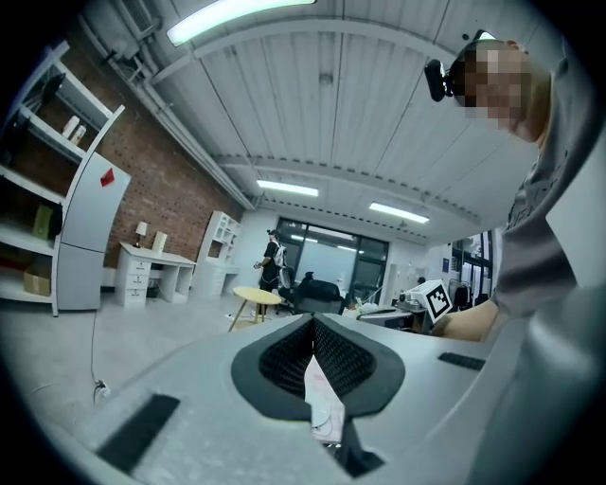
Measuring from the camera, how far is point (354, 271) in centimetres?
402.3

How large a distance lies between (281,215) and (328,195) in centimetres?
166.0

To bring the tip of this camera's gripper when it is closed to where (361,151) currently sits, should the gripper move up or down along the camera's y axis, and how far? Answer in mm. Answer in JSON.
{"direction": "up", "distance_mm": 1373}

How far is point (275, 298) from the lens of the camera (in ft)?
5.495

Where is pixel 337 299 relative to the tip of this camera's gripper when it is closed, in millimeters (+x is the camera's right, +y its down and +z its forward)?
(289, 499, 1229)

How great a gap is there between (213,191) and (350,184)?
9.627ft

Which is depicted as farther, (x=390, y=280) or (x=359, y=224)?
(x=359, y=224)

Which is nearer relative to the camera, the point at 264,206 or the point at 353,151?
the point at 353,151

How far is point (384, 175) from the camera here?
2070 mm

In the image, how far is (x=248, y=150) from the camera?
222.4 centimetres

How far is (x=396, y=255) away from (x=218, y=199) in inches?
198.23

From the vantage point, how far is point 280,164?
2322 mm

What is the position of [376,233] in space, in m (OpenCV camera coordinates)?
(2.041, -0.300, 3.995)

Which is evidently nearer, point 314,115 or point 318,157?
point 314,115

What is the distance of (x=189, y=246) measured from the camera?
2529 mm

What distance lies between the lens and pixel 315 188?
7.997ft

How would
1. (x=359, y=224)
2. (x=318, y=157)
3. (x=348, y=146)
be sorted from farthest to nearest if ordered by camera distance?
(x=359, y=224), (x=318, y=157), (x=348, y=146)

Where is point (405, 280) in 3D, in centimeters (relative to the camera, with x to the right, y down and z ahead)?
(253.7, 96.2, 322.0)

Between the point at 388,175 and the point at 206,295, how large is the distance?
162.42 inches

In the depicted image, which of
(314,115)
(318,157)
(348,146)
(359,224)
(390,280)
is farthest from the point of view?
(359,224)

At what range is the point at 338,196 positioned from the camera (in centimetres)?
313.7

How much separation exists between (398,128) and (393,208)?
135.4 cm

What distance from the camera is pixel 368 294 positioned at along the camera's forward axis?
3.874 meters

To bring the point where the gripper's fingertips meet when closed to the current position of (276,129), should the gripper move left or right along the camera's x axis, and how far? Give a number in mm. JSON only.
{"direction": "left", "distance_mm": 441}

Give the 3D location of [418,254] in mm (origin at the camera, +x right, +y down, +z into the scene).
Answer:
(3385, 328, 3750)

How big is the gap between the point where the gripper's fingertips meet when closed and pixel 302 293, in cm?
130.1

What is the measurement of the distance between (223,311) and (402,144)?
12.640 ft
